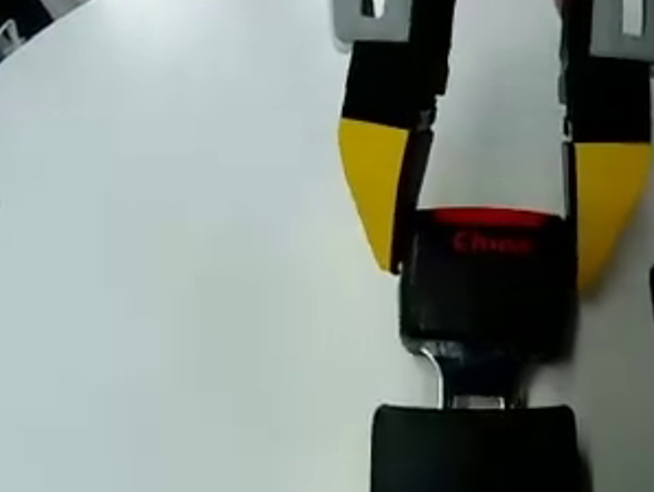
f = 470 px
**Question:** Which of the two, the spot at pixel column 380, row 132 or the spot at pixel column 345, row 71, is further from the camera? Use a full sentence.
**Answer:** Of the spot at pixel column 380, row 132 and the spot at pixel column 345, row 71, the one with the larger depth is the spot at pixel column 345, row 71.

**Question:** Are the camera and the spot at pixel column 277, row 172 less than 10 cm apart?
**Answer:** No.

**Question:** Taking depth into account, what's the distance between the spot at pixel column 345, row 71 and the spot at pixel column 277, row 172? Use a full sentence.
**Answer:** The spot at pixel column 345, row 71 and the spot at pixel column 277, row 172 are 7.2 cm apart.

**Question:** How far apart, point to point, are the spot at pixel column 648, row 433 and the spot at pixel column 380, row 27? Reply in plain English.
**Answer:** Straight-line distance, the spot at pixel column 648, row 433 to the spot at pixel column 380, row 27: 14.1 cm.

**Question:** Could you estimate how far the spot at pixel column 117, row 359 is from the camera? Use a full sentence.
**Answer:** The camera is separated from the spot at pixel column 117, row 359 by 18.3 cm.

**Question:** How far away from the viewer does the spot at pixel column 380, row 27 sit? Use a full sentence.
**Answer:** The z-distance from the camera to the spot at pixel column 380, row 27 is 11.7 cm.

